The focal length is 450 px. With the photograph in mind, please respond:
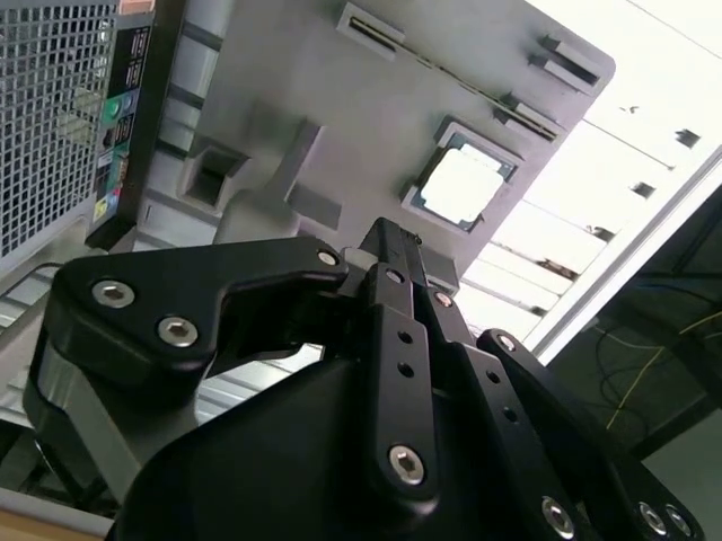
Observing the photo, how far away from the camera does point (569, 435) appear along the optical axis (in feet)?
0.319

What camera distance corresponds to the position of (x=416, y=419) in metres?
0.074

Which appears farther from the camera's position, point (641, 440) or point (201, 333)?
point (641, 440)

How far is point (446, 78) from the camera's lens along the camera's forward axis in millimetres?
271

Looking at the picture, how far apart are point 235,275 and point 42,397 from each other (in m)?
0.040

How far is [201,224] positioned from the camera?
339 mm

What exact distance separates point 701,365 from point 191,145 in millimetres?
1552

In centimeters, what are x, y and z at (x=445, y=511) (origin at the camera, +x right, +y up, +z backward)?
(1.3, -3.7, -6.7)

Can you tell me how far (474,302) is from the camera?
0.367 meters

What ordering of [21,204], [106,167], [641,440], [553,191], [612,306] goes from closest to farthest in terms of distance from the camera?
1. [21,204]
2. [106,167]
3. [553,191]
4. [612,306]
5. [641,440]

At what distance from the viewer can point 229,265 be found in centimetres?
9.5

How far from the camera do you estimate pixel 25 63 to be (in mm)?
168

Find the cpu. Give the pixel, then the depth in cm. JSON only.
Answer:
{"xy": [467, 183], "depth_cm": 29.0}

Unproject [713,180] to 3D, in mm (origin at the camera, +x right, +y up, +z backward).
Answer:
(242, 59, -302)

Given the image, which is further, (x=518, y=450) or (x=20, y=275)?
(x=20, y=275)

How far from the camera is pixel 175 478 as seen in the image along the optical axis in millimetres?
56

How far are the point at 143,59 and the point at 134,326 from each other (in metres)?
0.250

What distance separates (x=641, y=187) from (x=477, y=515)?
0.315m
